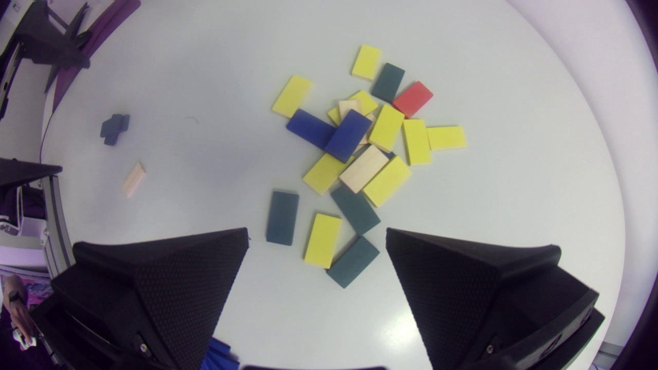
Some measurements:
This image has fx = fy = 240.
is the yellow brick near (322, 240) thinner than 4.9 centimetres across yep
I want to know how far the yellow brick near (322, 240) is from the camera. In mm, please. 181 millimetres
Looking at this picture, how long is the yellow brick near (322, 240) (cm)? 4.2 centimetres
